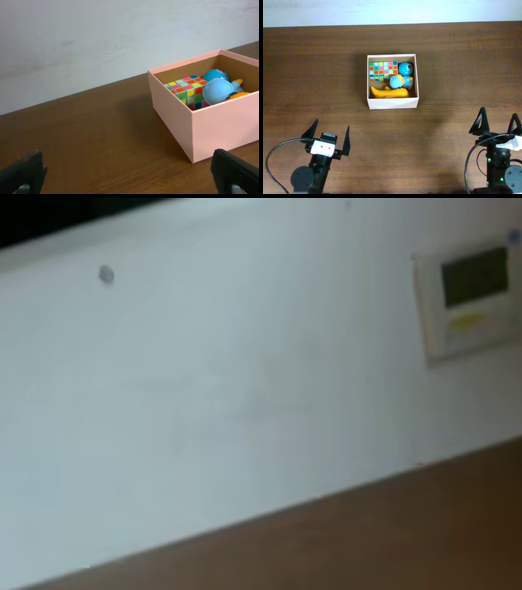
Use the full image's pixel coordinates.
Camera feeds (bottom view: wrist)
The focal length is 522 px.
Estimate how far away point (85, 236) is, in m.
0.56
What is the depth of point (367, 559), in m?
0.52
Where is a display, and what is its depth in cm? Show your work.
Position in the image: (480, 294)
Edges: (443, 286), (506, 267)
Span in the image = sqrt((506 - 443)^2 + (286 - 267)^2) = 66 px
True span ≈ 7.7 cm
Depth = focal length * true span / span in the image = 522 * 7.7 / 66 = 60.9 cm
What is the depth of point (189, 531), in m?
0.67
